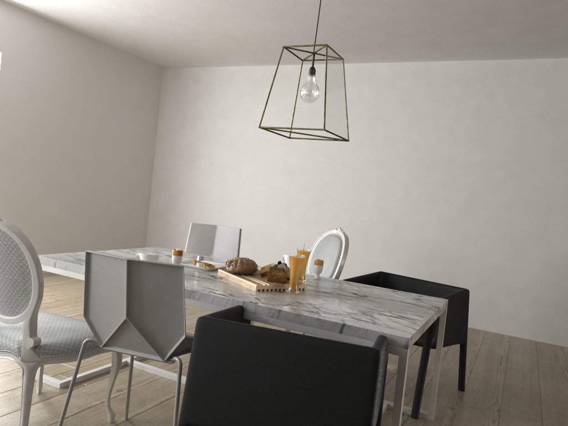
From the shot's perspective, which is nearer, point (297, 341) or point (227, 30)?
point (297, 341)

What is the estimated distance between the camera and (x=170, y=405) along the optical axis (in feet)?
7.25

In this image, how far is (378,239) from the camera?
4759mm

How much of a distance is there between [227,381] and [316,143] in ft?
12.6

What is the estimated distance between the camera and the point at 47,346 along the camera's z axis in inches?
68.7

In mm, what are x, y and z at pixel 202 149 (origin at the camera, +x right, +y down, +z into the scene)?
(-940, -734, 5688)

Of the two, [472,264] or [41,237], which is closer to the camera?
[472,264]

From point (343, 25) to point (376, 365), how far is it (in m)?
3.16

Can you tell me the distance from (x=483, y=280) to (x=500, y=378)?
1389 mm

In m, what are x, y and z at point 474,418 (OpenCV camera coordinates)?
(0.94, 1.01, 2.42)

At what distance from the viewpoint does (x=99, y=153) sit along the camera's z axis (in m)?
5.24

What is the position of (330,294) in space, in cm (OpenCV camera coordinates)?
(20, 36, 215)

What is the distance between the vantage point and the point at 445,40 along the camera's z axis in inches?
156

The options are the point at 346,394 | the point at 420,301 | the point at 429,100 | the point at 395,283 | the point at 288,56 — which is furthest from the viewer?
the point at 288,56

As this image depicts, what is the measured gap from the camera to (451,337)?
2550 mm

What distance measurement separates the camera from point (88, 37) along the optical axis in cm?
495

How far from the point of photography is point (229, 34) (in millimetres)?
4405

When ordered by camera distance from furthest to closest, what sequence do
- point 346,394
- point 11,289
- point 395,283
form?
point 395,283
point 11,289
point 346,394

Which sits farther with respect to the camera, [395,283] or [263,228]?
[263,228]

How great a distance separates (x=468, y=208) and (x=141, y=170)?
366cm

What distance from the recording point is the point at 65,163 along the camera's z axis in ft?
16.0

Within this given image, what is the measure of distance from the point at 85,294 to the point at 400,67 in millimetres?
3885

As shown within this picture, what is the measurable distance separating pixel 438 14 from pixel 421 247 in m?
2.06
